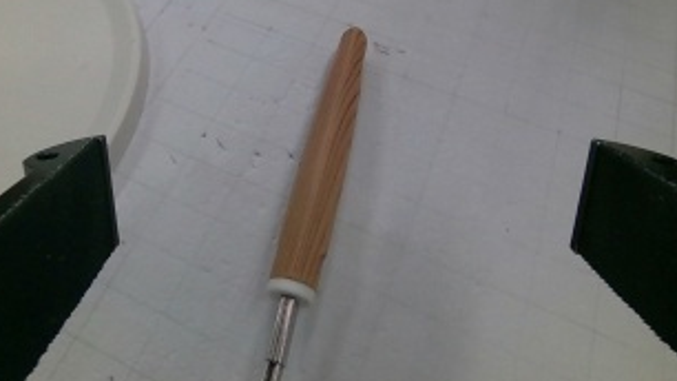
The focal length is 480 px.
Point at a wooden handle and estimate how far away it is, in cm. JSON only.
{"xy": [315, 193], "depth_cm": 17.4}
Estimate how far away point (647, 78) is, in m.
0.234
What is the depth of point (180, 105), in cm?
21.9
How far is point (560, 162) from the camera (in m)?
0.209
